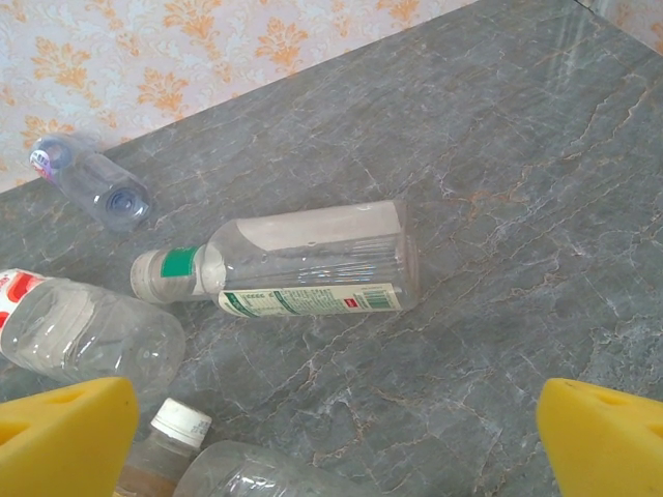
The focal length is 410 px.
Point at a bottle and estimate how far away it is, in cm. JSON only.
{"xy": [335, 259], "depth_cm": 23.4}
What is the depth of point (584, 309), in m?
0.245
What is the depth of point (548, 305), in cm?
25.2
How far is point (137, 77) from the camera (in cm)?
43.3
